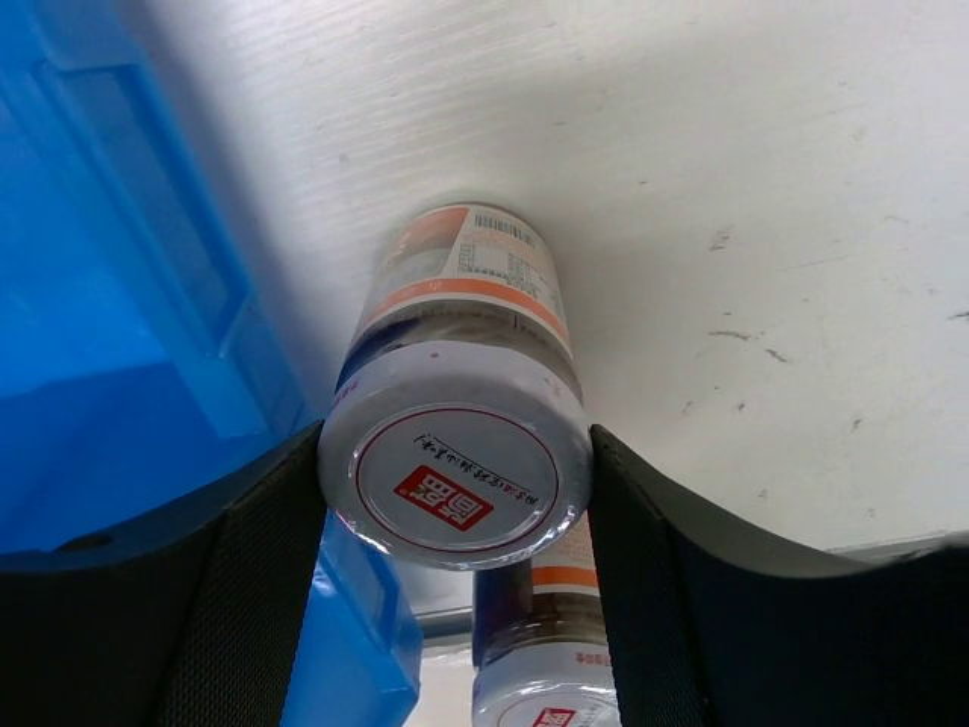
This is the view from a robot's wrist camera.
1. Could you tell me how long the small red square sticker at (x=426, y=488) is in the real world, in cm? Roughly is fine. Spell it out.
two centimetres
